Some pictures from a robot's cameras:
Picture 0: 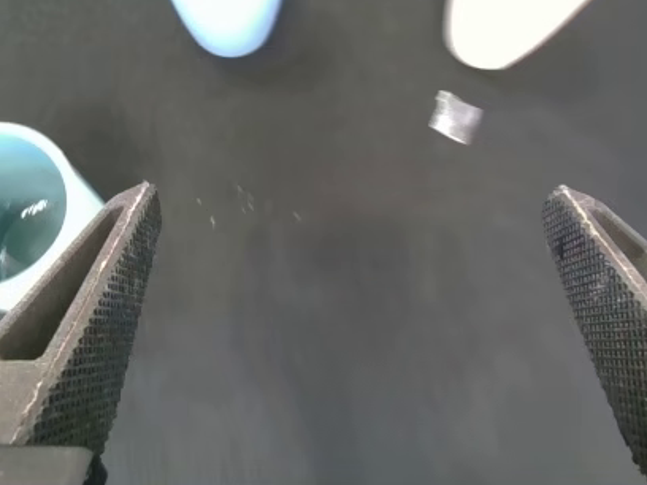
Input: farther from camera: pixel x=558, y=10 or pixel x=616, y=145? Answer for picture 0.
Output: pixel x=616, y=145
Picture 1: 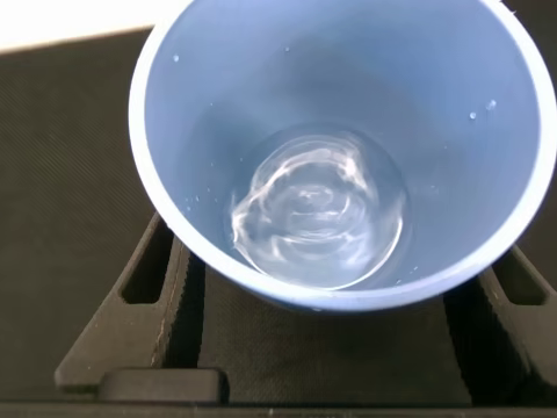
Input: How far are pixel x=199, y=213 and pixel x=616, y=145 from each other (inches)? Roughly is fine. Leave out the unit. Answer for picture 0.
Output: 11
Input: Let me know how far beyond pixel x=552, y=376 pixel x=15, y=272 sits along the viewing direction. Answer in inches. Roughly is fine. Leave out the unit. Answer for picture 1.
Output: 5
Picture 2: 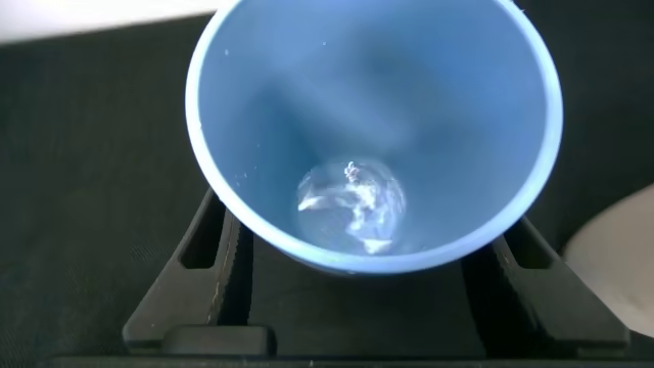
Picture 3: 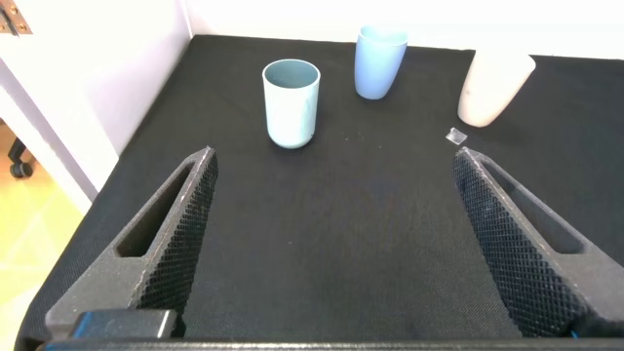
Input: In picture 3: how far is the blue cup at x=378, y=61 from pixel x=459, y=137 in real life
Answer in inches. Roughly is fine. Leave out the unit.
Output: 7
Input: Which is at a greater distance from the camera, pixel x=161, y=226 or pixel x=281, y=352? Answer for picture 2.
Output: pixel x=161, y=226
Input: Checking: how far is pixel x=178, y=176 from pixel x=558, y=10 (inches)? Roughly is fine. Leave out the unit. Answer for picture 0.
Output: 9
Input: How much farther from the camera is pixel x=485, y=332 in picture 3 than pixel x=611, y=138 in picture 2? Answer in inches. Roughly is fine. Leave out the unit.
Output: 3
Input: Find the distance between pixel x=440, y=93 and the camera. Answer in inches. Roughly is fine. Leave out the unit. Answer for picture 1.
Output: 4
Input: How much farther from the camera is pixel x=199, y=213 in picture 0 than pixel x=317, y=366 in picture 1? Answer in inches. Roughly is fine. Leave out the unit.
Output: 5
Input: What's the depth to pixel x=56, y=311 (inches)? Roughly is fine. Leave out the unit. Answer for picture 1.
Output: 8
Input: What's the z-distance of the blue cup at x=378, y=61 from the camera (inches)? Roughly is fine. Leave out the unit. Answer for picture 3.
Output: 18
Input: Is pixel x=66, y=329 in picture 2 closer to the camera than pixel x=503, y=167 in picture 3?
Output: Yes.
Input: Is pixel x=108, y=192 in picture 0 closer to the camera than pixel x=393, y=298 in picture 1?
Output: No.
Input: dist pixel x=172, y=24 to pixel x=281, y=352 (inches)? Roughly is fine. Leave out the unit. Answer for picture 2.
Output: 10
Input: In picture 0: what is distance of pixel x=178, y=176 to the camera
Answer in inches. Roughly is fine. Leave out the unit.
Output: 12
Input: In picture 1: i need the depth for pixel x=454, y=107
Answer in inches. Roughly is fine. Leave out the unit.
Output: 4
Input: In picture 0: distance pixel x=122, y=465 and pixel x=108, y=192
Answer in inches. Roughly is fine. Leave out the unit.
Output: 6
